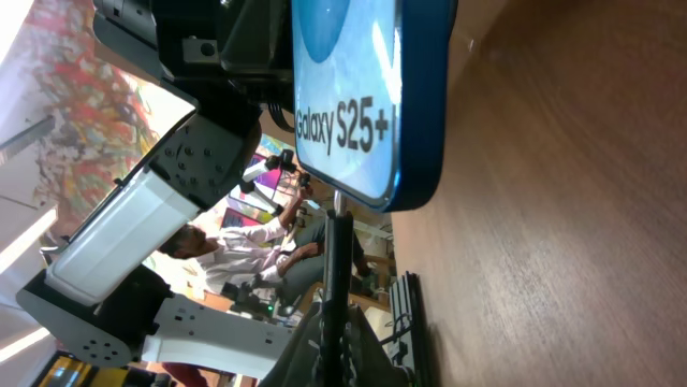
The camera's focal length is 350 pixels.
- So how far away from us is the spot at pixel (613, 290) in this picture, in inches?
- 11.5 in
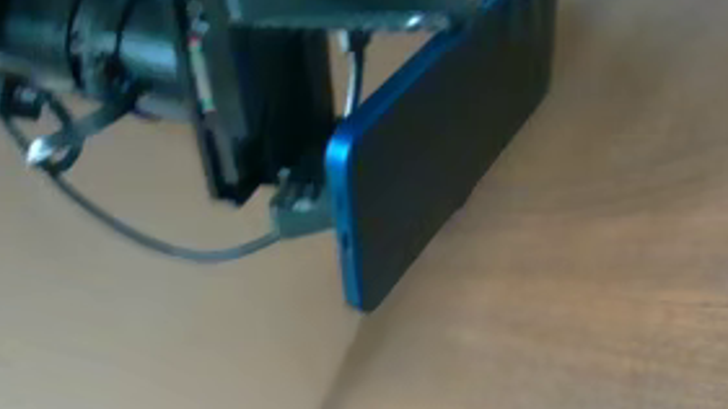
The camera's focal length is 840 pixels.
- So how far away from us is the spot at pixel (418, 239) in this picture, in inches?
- 11.8 in
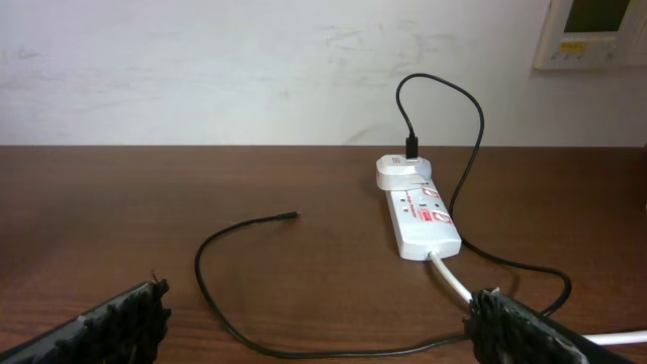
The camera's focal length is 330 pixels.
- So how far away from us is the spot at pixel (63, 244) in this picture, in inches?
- 15.2 in
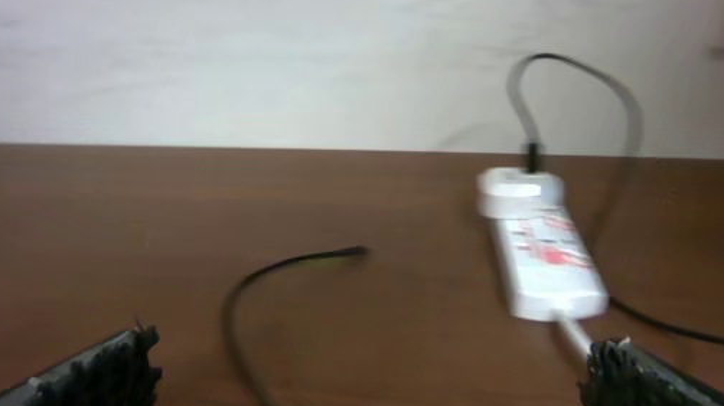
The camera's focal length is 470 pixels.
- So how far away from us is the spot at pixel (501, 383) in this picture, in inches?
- 11.7 in
